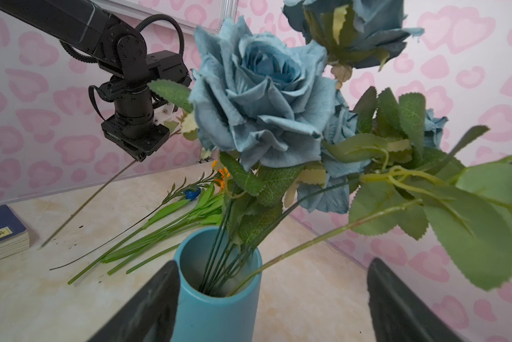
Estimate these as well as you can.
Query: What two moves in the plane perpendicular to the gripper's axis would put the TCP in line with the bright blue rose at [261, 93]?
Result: 0.4 cm left, then 5.5 cm up
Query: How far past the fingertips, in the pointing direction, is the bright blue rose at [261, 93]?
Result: 5.0 cm
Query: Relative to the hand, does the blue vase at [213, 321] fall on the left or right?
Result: Left
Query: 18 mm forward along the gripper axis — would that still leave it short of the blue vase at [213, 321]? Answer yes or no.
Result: Yes
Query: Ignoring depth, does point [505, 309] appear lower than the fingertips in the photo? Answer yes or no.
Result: Yes
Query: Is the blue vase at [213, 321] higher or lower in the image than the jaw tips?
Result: Lower
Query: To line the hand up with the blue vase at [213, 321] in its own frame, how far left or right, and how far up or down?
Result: 4.0 cm left, then 9.1 cm down
